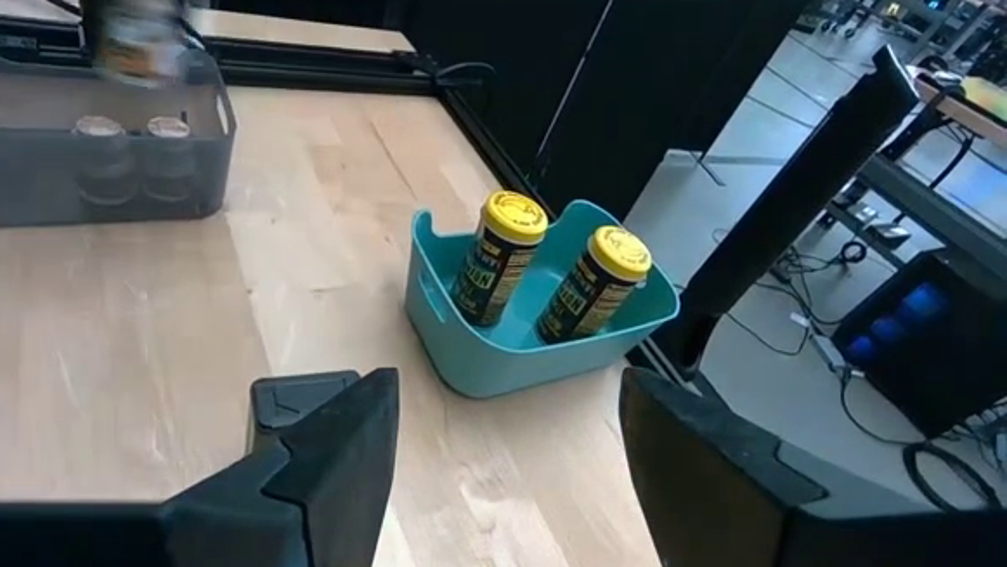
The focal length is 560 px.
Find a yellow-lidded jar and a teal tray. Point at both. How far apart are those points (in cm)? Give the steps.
Yellow-lidded jar: at (512, 228), depth ~ 39.6 cm
Teal tray: at (496, 359), depth ~ 37.2 cm
Gap in the image plane ~ 9.1 cm
Depth gap = 39.6 - 37.2 = 2.4 cm
Distance = sqrt(gap in the image plane**2 + depth gap**2) = sqrt(9.1**2 + 2.4**2) = 9.4 cm
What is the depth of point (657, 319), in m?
0.44
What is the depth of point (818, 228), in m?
2.94
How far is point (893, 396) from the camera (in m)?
2.07
